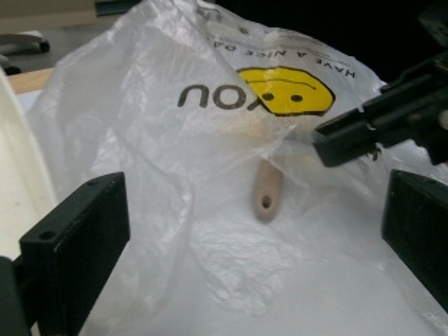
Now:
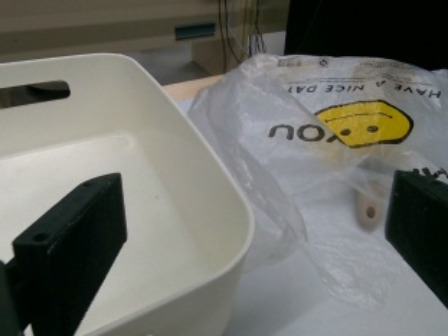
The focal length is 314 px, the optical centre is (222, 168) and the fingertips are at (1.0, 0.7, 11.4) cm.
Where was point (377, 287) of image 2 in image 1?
[267, 287]
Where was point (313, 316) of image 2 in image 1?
[191, 331]
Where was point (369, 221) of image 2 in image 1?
[264, 211]
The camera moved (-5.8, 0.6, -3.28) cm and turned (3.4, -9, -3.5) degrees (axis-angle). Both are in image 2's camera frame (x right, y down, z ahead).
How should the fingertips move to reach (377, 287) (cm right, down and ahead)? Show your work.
Match in image 1: (267, 287)
Lens distortion: small
Corrected for the turn = (267, 287) rotated by (-3.4, 9, 3.5) degrees = (312, 318)
Disparity in x = 312 - 377 = -65 px
Pixels from centre = 312 - 222 = 90 px
Depth = (focal length · move right - pixels from centre · move ahead) / disparity = (314 · (-5.8) - 90 · (-3.28)) / (-65) = (-1821.2 - (-295.2)) / (-65) = -1526 / (-65) = 23.5 cm
Right of the camera ≈ 11.8 cm
Down from the camera ≈ 8.9 cm
Offset = (right, down, depth) - fingertips = (11.8, 8.9, 23.5) - (1.0, 0.7, 11.4) = (10.8, 8.2, 12.1) cm
Would closing now pinch that exact spot? no
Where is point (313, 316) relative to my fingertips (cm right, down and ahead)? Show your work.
Match in image 1: (191, 331)
Lens distortion: small
Corrected for the turn = (191, 331) rotated by (-3.4, 9, 3.5) degrees = (229, 354)
Disparity in x = 229 - 313 = -84 px
Pixels from centre = 229 - 222 = 7 px
Depth = (focal length · move right - pixels from centre · move ahead) / disparity = (314 · (-5.8) - 7 · (-3.28)) / (-84) = (-1821.2 - (-22.96)) / (-84) = -1798.24 / (-84) = 21.4 cm
Right of the camera = (x - centre x) · depth / focal length = (313 - 222) · 21.4 / 314 = 6.2 cm
Down from the camera = (y - centre y) · depth / focal length = (316 - 168) · 21.4 / 314 = 10.1 cm
Offset = (right, down, depth) - fingertips = (6.2, 10.1, 21.4) - (1.0, 0.7, 11.4) = (5.2, 9.4, 10.0) cm
Would closing now pinch that exact spot? no
